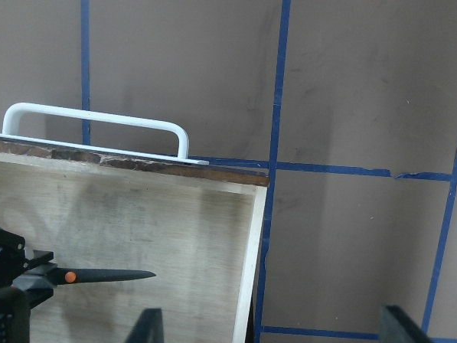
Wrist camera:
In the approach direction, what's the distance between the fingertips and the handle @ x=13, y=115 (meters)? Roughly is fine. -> 0.16
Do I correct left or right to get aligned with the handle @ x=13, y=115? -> left
